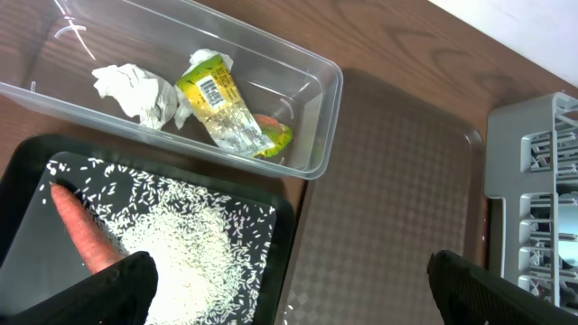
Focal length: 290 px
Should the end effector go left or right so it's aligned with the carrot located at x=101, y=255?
Left!
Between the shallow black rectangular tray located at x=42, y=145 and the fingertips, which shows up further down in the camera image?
The fingertips are further down in the camera image.
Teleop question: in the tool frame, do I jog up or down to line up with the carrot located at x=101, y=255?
Move the gripper down.
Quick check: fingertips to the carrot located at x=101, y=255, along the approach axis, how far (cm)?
Roughly 14.1cm ahead of the tips.
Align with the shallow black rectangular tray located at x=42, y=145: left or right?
I'd say left.
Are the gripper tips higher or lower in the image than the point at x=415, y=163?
In the image, the gripper tips appear lower than the point at x=415, y=163.
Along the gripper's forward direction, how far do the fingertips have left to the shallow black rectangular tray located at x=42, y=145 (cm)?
Roughly 20.0cm.
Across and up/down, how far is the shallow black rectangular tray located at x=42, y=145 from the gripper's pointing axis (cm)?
Move the gripper 25.1cm left and 4.1cm down.
